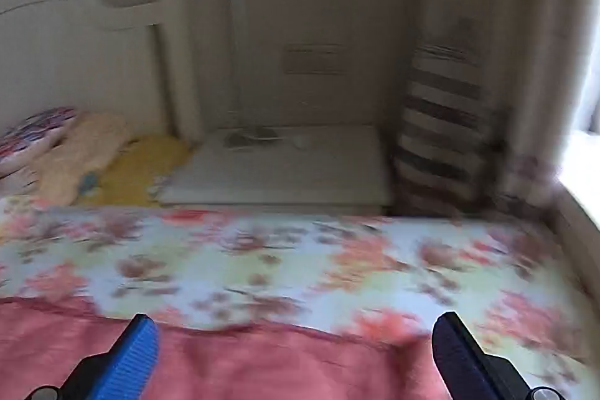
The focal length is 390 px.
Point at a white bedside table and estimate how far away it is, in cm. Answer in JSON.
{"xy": [287, 174], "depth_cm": 87.5}
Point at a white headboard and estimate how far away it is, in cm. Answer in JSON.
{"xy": [44, 43], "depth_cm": 100.4}
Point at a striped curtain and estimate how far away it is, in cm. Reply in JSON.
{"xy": [449, 130], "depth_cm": 72.6}
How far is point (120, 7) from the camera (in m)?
0.935
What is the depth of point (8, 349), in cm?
25.3
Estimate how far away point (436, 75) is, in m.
0.710
